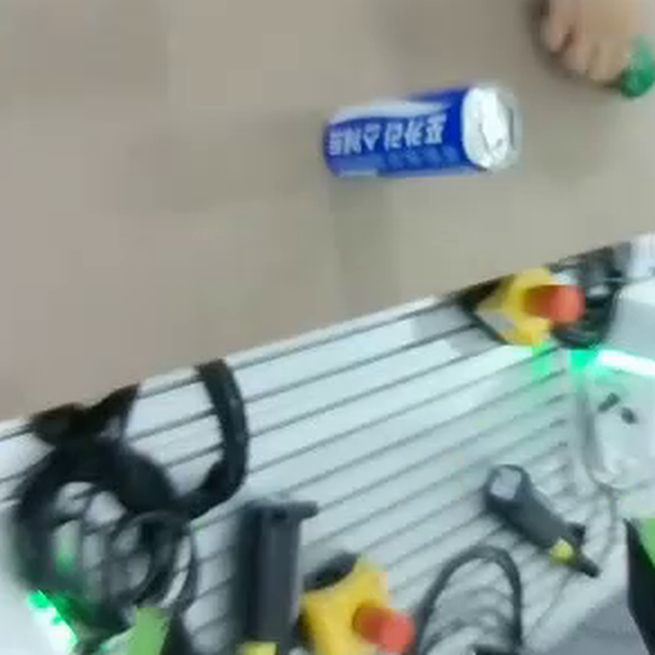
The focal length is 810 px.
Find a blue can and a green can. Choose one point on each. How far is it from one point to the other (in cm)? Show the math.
Blue can: pixel (422, 133), depth: about 46.7 cm
Green can: pixel (633, 72), depth: about 70.5 cm
Offset in the image plane: about 24.0 cm
Depth offset = 70.5 - 46.7 = 23.8 cm
Distance = sqrt(offset in the image plane^2 + depth offset^2) = sqrt(24.0^2 + 23.8^2) = 33.8 cm
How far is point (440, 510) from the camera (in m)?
0.82
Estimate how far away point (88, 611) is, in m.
0.51
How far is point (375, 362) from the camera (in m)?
0.75
